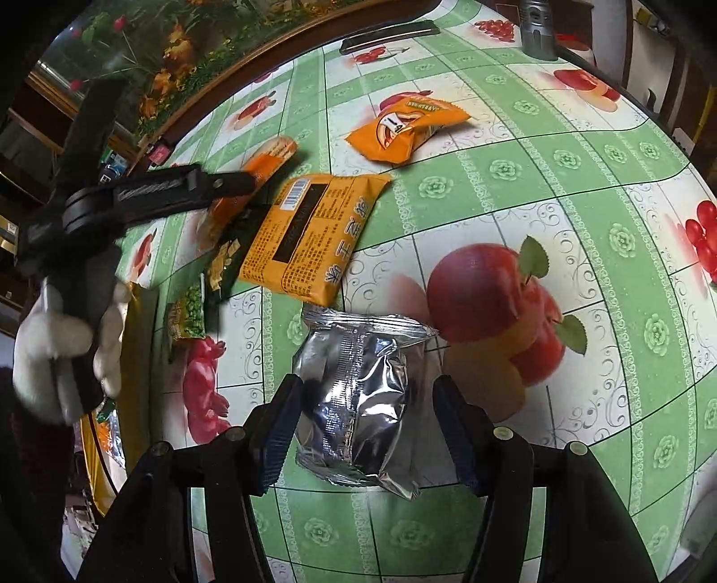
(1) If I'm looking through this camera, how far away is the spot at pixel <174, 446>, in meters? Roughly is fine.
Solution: The camera is 0.18 meters from the spot at pixel <174, 446>.
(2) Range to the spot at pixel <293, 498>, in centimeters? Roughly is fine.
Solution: Close to 13 centimeters.
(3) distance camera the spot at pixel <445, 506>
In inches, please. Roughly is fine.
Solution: Looks like 4 inches.
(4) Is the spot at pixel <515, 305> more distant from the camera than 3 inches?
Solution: Yes.
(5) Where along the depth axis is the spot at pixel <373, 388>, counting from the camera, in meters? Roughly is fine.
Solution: Approximately 0.11 meters.
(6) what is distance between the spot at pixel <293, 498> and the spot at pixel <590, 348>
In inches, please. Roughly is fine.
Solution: 7 inches or so.
